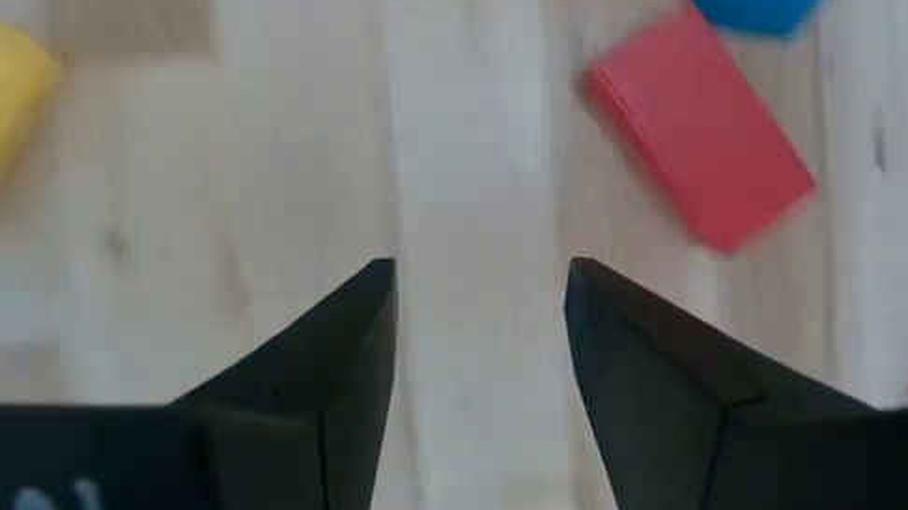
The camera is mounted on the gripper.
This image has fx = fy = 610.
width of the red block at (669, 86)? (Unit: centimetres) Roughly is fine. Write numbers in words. Three centimetres.
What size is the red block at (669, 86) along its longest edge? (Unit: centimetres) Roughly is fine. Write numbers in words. Six centimetres.
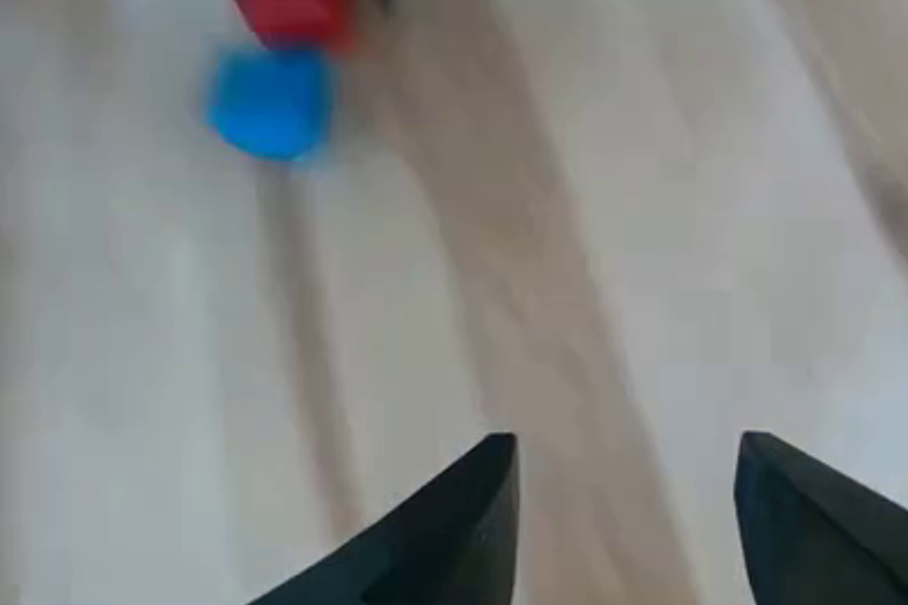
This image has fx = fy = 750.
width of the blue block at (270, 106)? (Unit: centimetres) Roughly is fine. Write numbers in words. Four centimetres.
